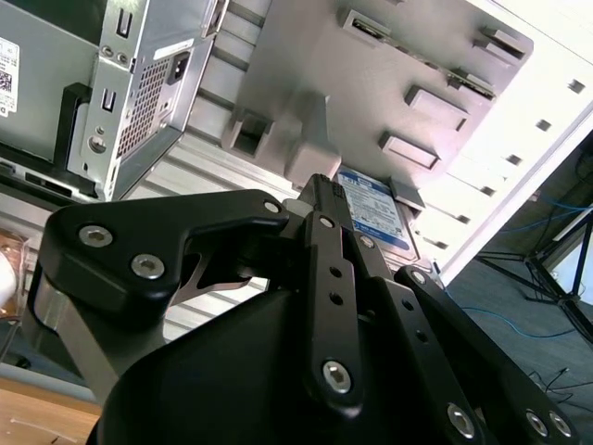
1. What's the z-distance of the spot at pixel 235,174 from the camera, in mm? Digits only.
390
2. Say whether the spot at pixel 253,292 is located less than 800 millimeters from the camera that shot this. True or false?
True.
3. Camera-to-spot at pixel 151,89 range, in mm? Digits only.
258
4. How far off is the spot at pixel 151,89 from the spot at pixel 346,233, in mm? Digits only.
201
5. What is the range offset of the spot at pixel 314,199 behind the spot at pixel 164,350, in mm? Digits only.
80
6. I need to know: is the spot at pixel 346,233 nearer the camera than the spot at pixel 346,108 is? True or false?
True.
